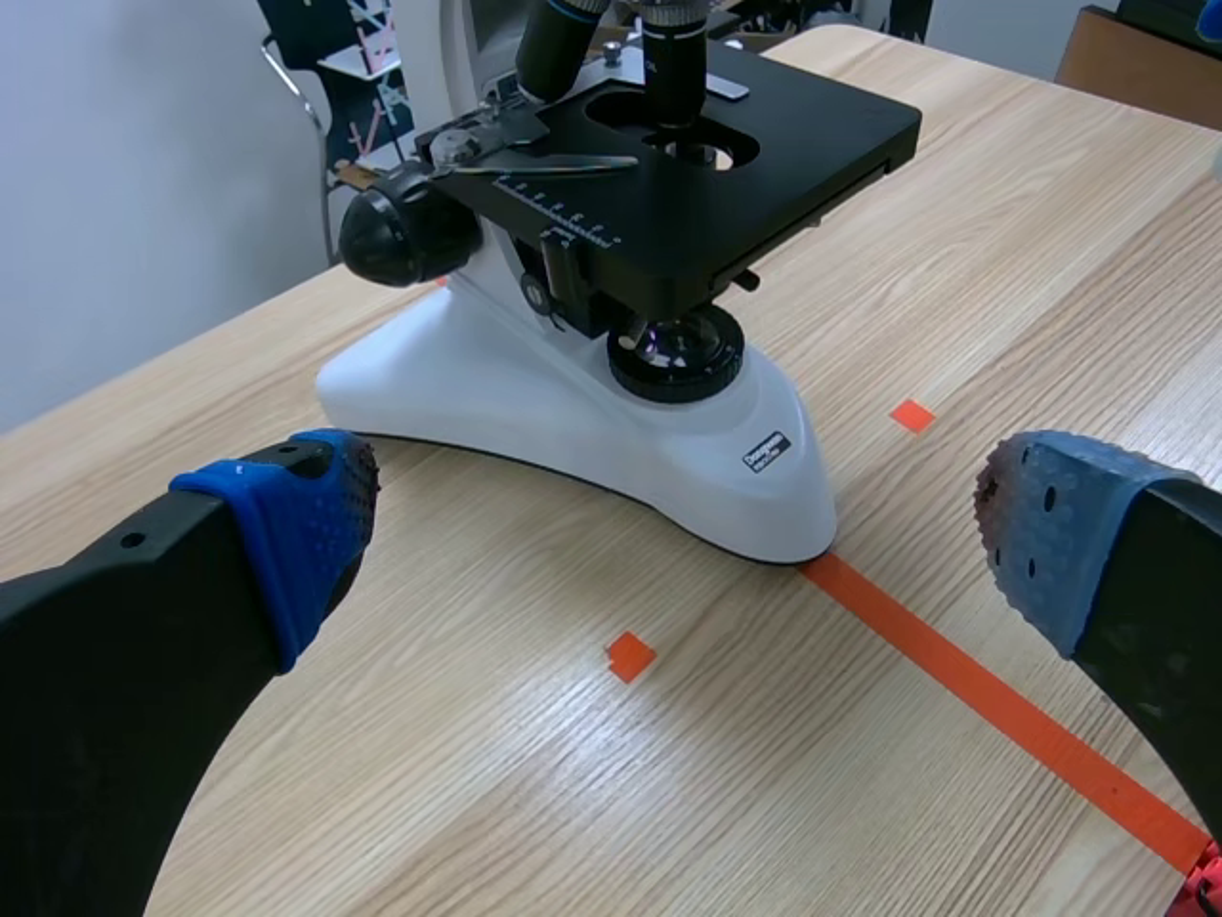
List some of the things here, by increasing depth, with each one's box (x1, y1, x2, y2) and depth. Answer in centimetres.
white and black microscope: [317, 0, 920, 564]; 24.5 cm
orange tape strip: [802, 554, 1209, 873]; 27.6 cm
red object: [607, 632, 657, 684]; 34.1 cm
orange tape square: [890, 399, 936, 434]; 42.1 cm
brown cardboard box: [1056, 8, 1222, 130]; 92.4 cm
black chair: [258, 0, 414, 264]; 125.4 cm

